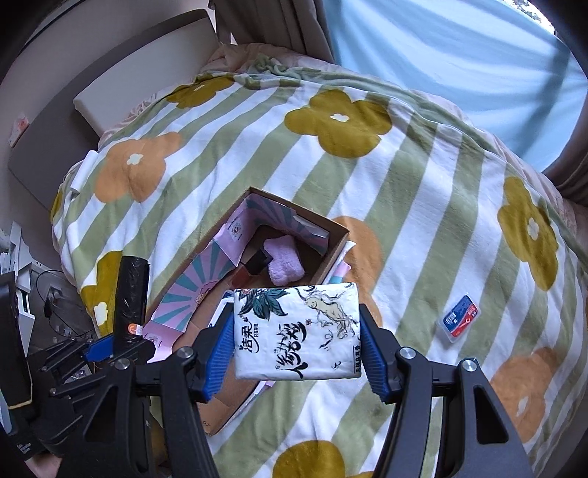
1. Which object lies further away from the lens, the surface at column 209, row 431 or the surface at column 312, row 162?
the surface at column 312, row 162
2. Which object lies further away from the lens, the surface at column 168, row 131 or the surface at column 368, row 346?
the surface at column 168, row 131
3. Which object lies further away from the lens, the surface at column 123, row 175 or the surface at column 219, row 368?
the surface at column 123, row 175
